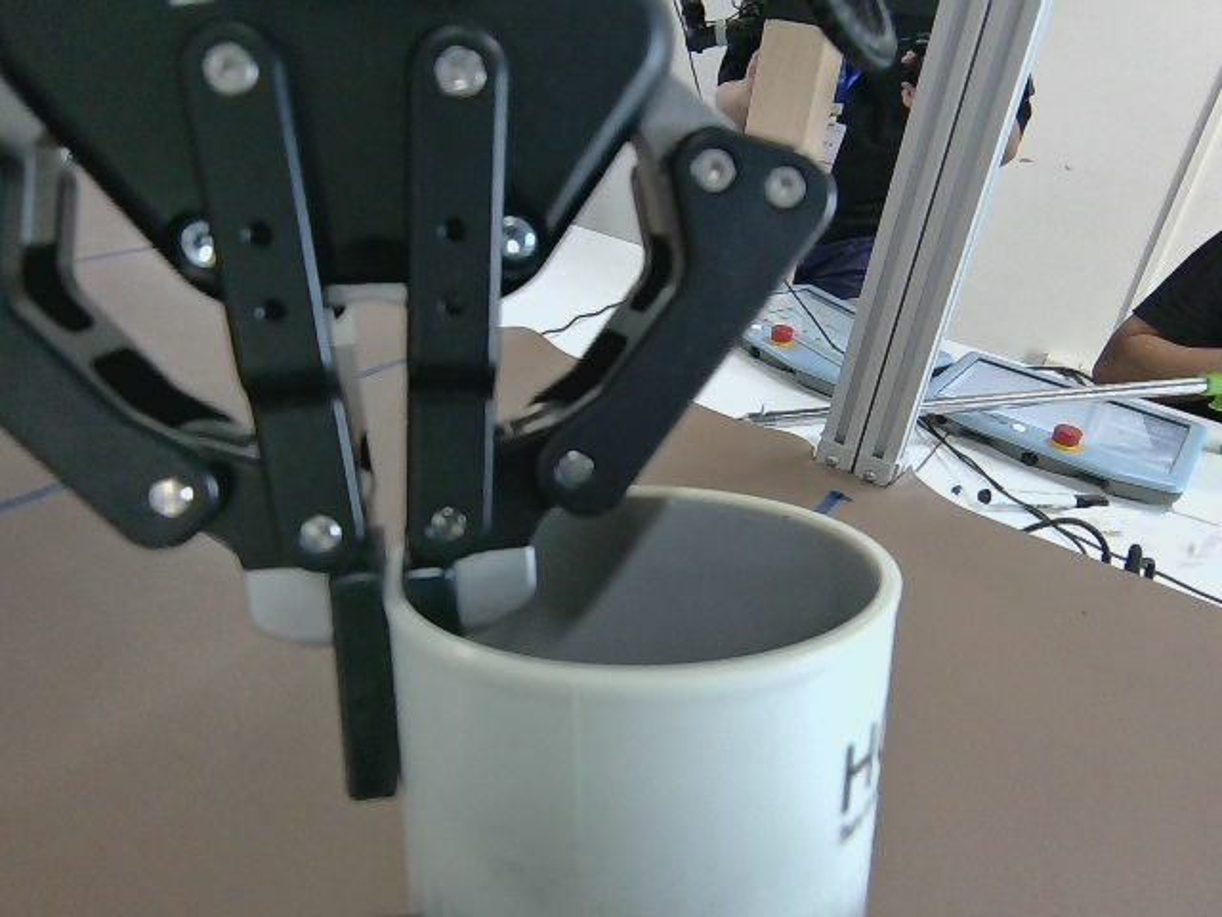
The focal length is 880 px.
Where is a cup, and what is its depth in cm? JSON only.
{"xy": [655, 744], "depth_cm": 9.6}
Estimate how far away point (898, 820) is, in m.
0.426
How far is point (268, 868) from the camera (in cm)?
36.6
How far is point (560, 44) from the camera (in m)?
0.107
